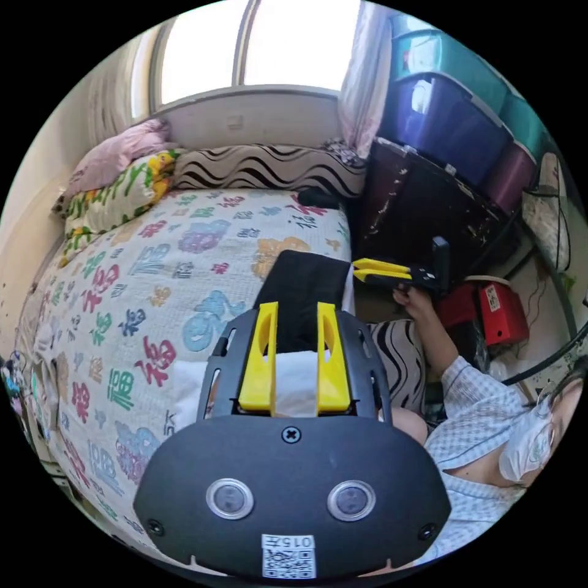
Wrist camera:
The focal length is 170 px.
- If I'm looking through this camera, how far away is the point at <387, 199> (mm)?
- Maybe 533mm.
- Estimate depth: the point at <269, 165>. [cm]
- About 72.1cm.
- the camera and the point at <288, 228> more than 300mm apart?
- Yes.
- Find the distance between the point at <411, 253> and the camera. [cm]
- Somewhere near 61.4cm.
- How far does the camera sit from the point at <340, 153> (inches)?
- 26.7in.
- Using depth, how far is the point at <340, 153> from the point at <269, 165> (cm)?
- Best guess: 37.4cm.
